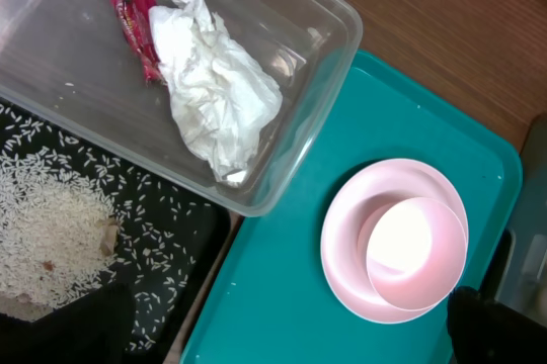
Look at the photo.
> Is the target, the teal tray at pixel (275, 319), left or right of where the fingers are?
left
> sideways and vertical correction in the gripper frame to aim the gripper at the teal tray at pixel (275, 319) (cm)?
left: 2.0, down: 22.0
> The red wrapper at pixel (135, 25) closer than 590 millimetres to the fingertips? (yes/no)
Yes.
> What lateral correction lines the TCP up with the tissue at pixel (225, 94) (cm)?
left: 6.2
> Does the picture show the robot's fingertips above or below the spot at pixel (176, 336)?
Above.
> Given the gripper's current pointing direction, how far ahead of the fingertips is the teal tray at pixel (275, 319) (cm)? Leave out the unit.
18.6
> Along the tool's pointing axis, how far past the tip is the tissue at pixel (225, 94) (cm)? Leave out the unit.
23.5
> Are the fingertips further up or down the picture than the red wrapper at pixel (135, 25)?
Down.
